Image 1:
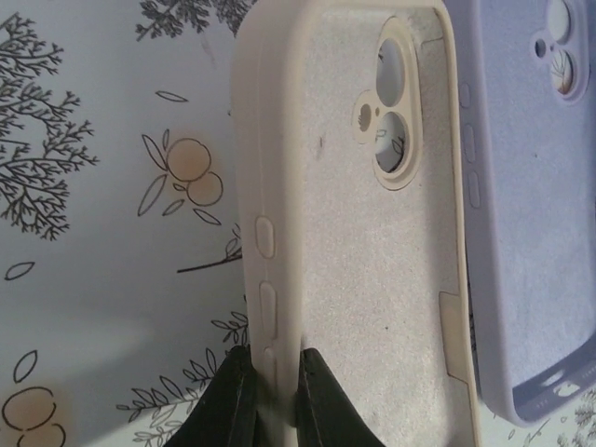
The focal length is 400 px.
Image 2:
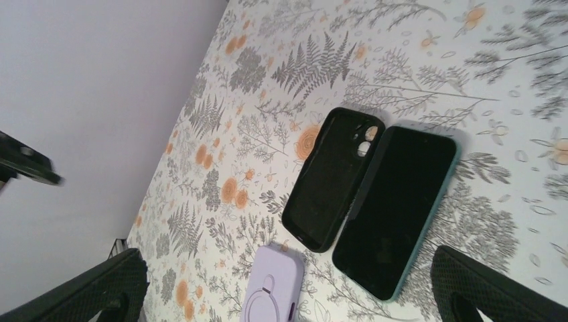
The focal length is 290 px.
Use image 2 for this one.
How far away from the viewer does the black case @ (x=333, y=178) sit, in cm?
31.0
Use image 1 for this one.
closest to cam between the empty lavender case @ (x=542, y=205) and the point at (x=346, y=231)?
point at (x=346, y=231)
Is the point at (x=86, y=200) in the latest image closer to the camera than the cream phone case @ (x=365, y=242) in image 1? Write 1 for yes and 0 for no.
0
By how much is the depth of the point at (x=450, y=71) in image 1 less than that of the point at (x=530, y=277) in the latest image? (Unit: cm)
5.9
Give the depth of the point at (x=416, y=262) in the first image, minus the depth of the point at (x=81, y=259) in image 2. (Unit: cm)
-65.0
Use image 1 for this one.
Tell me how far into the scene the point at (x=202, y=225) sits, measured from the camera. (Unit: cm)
9.3
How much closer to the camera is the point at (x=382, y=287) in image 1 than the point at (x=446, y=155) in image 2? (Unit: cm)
11.1
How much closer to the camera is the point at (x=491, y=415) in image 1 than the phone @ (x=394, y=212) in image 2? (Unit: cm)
9.2
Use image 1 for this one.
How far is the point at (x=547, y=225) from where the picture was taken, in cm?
15.9
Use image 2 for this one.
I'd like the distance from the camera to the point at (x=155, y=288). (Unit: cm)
55.9
